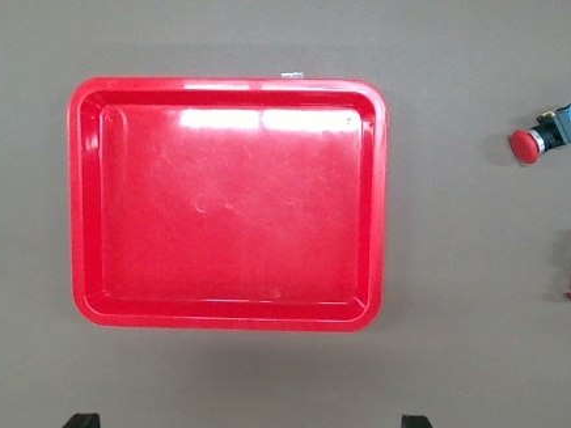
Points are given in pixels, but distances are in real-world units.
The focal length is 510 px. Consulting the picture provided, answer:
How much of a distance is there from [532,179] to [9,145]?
0.584 meters

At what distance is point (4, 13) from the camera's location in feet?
1.824

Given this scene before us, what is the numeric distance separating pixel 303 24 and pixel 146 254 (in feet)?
1.010

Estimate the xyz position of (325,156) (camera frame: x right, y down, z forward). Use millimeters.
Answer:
(44, -63, 562)

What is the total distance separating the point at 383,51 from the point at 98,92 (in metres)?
0.302

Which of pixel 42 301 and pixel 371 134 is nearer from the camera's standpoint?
pixel 371 134

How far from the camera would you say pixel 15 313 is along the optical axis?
0.591 m

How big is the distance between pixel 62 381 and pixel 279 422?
0.265m

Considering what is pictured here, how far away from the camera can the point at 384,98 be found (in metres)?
0.524

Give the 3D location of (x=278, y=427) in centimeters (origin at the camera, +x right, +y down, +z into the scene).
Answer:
(-0.9, 25.6, 59.8)

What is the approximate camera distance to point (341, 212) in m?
0.569

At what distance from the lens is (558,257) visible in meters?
0.569

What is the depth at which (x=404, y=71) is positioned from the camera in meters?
0.552

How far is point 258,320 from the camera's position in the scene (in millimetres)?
552

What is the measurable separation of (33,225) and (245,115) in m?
0.274

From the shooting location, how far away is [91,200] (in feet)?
1.818

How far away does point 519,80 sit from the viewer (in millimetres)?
550

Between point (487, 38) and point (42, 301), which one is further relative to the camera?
point (42, 301)

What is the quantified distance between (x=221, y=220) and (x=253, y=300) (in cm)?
9.9

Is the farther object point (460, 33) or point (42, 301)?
point (42, 301)

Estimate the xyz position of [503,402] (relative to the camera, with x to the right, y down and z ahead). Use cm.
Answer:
(25.7, 22.2, 58.7)
